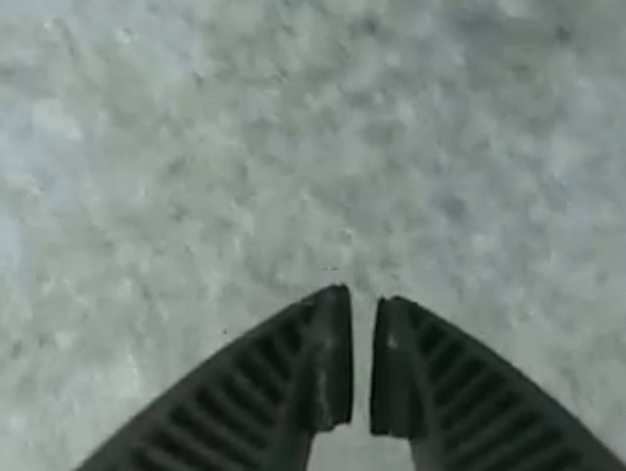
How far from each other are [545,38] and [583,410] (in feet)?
0.251

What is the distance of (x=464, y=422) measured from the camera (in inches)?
4.09

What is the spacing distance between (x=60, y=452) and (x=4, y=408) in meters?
0.015

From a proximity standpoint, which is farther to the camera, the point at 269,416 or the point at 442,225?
the point at 442,225

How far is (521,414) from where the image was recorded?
0.340 feet

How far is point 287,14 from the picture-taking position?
0.176 m

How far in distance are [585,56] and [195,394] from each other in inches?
4.13

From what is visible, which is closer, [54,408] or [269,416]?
[269,416]

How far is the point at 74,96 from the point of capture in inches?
7.27

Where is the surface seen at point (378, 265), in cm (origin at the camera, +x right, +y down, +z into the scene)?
(1.3, 0.6, 18.3)

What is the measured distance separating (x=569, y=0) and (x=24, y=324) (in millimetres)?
128

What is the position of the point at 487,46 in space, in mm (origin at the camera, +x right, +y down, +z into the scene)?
(34, -37, 172)

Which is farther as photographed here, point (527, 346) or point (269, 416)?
point (527, 346)

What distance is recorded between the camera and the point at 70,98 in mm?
185

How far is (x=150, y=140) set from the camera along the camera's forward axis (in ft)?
0.605

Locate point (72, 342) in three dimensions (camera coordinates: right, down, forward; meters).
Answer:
(-0.049, 0.022, 0.195)

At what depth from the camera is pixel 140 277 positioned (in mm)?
190

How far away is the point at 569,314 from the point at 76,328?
101 millimetres

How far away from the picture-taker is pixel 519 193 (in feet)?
0.580

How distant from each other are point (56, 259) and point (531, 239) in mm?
97

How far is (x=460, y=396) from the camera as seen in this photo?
4.28 inches
